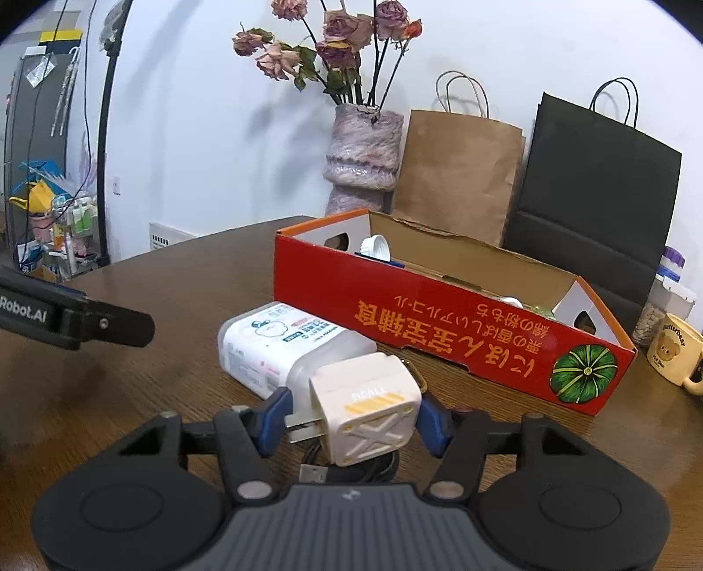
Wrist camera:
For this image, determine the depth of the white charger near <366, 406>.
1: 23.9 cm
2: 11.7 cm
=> 2
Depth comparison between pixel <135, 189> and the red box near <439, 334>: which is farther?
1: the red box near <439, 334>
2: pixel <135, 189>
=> 2
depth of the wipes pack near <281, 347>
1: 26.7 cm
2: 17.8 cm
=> 2
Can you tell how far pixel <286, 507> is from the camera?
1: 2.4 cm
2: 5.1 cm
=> 2
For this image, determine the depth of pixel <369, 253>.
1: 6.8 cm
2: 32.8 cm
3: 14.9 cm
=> 2
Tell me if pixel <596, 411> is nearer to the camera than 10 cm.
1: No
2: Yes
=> 1
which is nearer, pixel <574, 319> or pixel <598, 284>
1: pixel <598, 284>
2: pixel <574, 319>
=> 2
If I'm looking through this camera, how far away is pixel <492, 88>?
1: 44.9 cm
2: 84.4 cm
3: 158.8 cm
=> 1
